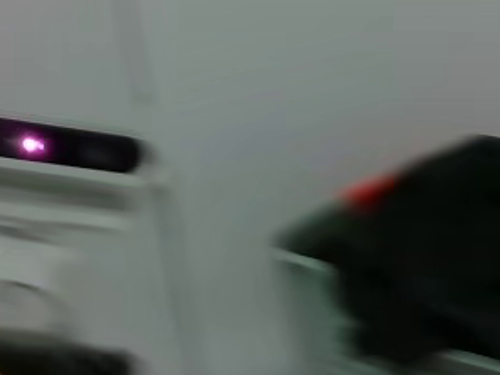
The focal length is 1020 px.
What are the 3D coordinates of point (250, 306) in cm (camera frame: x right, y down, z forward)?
(0.0, 10.7, 90.5)

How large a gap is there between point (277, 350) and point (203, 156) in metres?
0.196

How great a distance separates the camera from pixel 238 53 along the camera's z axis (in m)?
0.845

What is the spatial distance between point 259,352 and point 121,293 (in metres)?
0.140

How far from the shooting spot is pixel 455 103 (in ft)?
3.008

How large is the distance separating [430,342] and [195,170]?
1.024 feet

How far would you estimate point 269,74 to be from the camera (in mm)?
858

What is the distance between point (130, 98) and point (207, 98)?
64 mm

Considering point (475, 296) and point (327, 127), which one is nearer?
point (475, 296)

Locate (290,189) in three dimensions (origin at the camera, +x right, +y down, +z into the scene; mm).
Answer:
(35, 1, 889)

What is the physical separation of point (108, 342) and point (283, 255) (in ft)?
0.775

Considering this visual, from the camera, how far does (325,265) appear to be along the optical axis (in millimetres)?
678

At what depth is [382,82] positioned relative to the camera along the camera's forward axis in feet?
2.921

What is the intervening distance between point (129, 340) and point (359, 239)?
0.274m

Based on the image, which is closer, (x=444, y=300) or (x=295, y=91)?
(x=444, y=300)

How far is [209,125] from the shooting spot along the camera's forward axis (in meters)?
0.854

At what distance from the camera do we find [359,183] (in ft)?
2.968

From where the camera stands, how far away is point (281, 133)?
0.874m

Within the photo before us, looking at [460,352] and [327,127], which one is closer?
[460,352]

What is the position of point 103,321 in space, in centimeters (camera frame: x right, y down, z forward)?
(-12.4, 11.5, 87.2)

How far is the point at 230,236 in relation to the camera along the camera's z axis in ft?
2.898
